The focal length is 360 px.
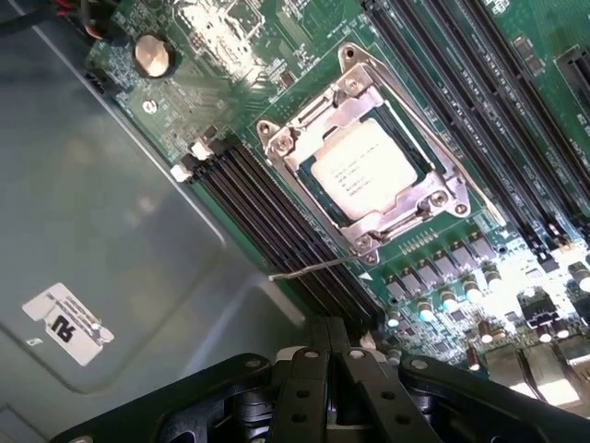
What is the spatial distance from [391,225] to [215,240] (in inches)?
4.05

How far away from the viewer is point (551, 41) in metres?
0.146

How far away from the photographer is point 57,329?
13.0 centimetres

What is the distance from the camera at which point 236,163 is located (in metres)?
0.204

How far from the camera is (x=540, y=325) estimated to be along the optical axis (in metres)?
0.193

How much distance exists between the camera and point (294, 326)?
9.41 inches

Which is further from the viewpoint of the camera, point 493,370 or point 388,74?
point 493,370

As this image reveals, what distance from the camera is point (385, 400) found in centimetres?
8.2

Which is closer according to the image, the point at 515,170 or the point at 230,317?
the point at 515,170

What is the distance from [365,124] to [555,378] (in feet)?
0.537

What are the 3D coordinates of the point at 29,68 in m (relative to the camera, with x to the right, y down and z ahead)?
(-0.132, -0.078, 0.179)

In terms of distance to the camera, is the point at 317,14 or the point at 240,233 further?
the point at 240,233

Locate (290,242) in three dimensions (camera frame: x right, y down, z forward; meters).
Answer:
(-0.002, 0.010, 0.215)

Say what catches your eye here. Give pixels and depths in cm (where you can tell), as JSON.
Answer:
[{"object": "cpu cover", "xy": [313, 115], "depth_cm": 17.8}, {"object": "thin silver wire lever", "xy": [310, 269]}]

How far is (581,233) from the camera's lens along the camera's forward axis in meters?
0.162

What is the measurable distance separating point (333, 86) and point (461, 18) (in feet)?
0.193

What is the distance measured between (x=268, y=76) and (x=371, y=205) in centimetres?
8.3

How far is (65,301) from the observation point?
0.137m
